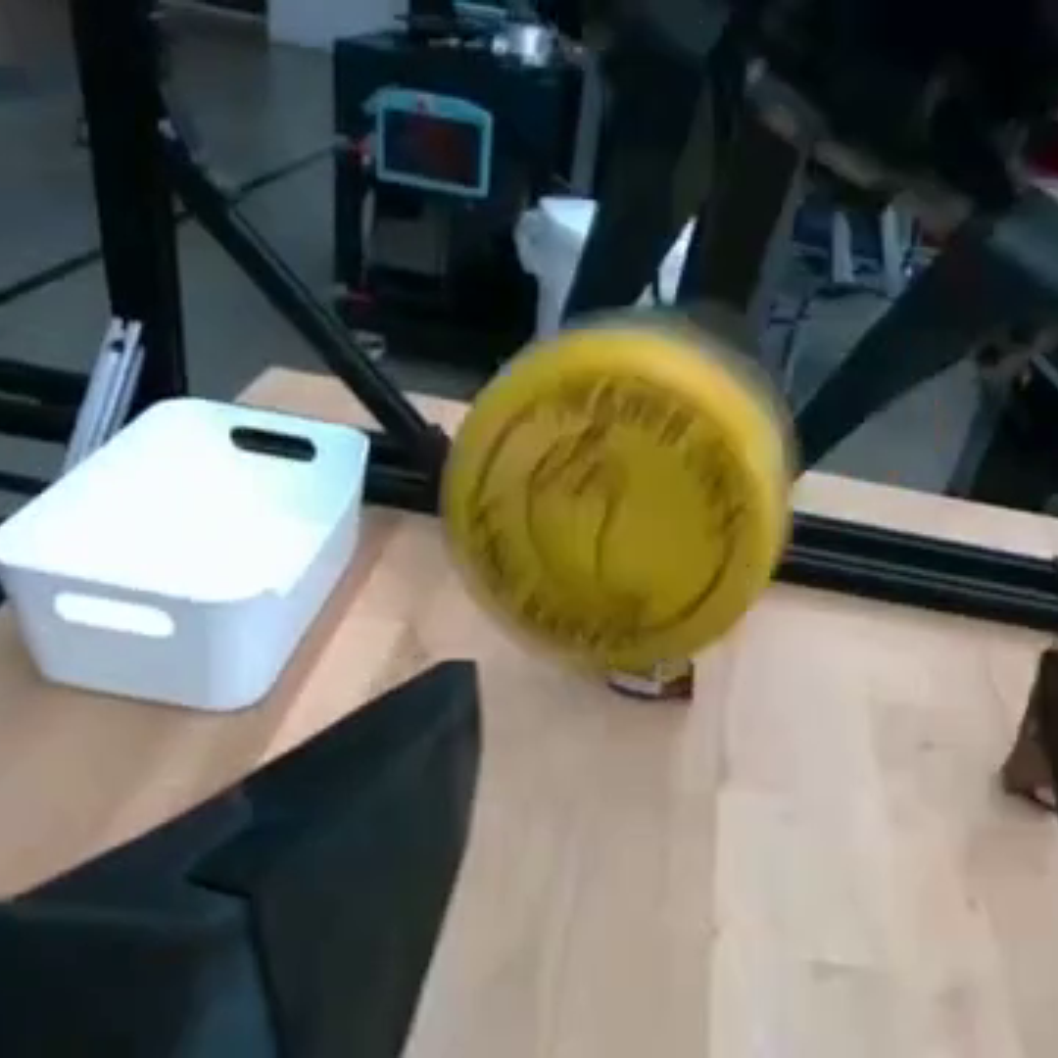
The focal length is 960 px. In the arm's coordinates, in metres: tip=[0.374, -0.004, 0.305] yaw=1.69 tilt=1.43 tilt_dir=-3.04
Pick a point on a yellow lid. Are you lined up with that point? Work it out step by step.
Yellow lid: pixel (615, 486)
Spot straight below the gripper: below the image
Offset right in the image ≈ -0.018 m
Offset up in the image ≈ 0.034 m
Image right, in the arm's axes = (cos(yaw), sin(yaw)) = (cos(1.69), sin(1.69)) = (-0.119, 0.993)
Image up, in the arm's axes = (-sin(yaw), cos(yaw)) = (-0.993, -0.119)
Move = offset right × image right + offset up × image up = -0.018 × (-0.119, 0.993) + 0.034 × (-0.993, -0.119) = (-0.032, -0.022) m
New position = tip + move = (0.374, -0.004) + (-0.032, -0.022) = (0.342, -0.026) m
Length of the move = √((-0.032)² + (-0.022)²) = 0.039 m
Lined up (within 0.02 m)? 0.039 ≥ 0.02, so no
